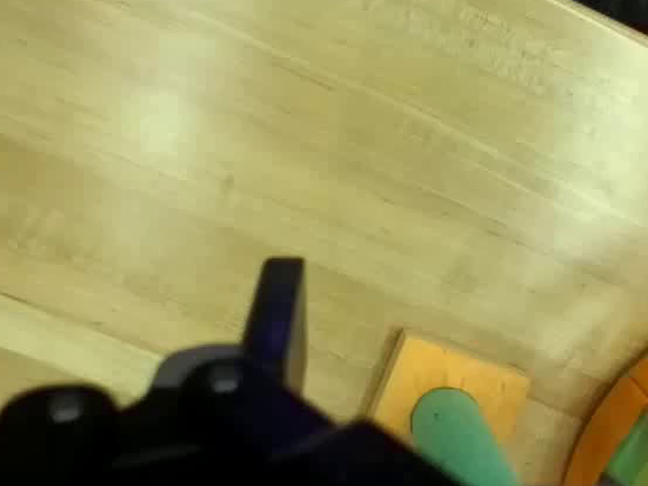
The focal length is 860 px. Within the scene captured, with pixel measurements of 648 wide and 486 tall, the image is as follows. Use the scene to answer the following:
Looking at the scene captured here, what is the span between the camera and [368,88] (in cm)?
45.1

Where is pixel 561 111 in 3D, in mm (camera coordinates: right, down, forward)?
(129, -71, 456)

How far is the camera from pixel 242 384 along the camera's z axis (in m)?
0.11

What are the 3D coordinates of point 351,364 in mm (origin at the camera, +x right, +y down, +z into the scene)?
(15, 66, 479)

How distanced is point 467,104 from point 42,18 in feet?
0.73

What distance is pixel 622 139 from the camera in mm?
460

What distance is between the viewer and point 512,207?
0.47m

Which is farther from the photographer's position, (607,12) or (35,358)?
(607,12)

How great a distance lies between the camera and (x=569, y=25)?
1.467 ft

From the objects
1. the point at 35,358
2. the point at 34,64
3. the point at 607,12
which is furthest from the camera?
the point at 607,12

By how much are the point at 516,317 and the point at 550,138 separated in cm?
10.1

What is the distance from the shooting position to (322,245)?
0.47 metres

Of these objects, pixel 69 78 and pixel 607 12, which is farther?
pixel 607 12

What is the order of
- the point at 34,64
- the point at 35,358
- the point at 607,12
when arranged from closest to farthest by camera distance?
the point at 34,64 < the point at 35,358 < the point at 607,12

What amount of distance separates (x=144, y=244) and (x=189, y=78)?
3.58 inches

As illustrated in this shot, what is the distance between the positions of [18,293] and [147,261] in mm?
69

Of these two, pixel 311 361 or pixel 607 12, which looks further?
pixel 607 12

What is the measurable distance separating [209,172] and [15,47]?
114mm

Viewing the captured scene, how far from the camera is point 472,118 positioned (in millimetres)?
456

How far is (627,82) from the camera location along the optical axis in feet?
1.49

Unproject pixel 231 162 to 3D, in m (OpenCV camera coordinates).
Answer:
(-0.048, -0.042, 0.457)

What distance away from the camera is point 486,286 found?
473mm

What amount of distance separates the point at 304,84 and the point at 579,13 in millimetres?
152
